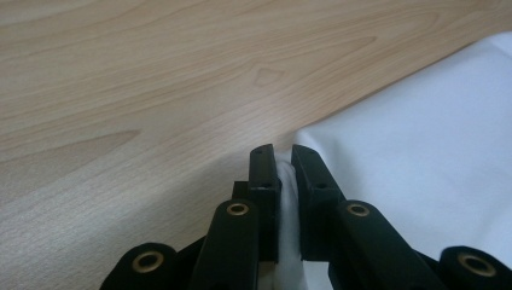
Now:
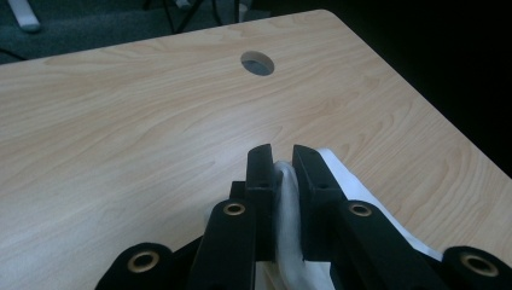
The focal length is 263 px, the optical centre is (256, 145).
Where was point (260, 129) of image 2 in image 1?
[414, 12]
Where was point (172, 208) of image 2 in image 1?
[342, 81]
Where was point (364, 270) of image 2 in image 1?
on the gripper
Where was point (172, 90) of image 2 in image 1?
out of view
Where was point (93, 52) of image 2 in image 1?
out of view
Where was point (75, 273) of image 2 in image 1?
[240, 143]
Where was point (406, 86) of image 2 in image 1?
out of view
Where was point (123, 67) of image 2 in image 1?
out of view
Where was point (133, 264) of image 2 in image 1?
on the gripper
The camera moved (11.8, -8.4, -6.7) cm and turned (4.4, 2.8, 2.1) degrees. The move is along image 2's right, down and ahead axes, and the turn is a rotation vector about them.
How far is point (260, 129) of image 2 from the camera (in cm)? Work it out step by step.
In image 1: (414, 12)
Lens distortion: small
With the camera's turn undone = (414, 12) rotated by (-4.4, -2.8, -2.1) degrees = (388, 35)
Shift in x = 388 - 260 = 128 px
Pixels from centre = 388 - 256 = 132 px
Depth = (focal length · move right - pixels from centre · move ahead) / shift = (263 · 11.8 - 132 · (-6.7)) / 128 = (3103.4 - (-884.4)) / 128 = 3987.8 / 128 = 31.2 cm
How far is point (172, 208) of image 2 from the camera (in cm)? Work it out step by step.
In image 1: (342, 81)
Lens distortion: small
With the camera's turn undone = (342, 81) rotated by (-4.4, -2.8, -2.1) degrees = (325, 100)
Shift in x = 325 - 172 = 153 px
Pixels from centre = 325 - 256 = 69 px
Depth = (focal length · move right - pixels from centre · move ahead) / shift = (263 · 11.8 - 69 · (-6.7)) / 153 = (3103.4 - (-462.3)) / 153 = 3565.7 / 153 = 23.3 cm
